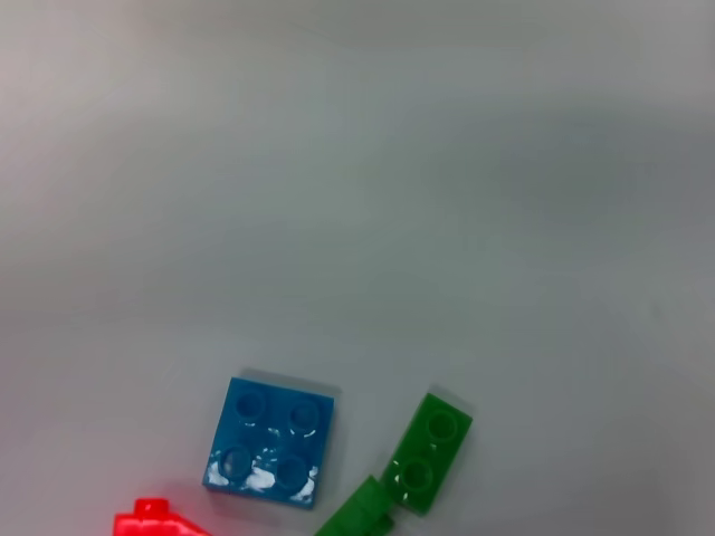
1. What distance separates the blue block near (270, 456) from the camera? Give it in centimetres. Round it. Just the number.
19
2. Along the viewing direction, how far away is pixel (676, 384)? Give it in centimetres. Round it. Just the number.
21
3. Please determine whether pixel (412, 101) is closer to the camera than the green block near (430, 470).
nope
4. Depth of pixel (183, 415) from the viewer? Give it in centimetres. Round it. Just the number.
20
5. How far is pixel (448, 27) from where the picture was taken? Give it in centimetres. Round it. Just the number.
27
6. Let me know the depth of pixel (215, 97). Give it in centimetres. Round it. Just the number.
25
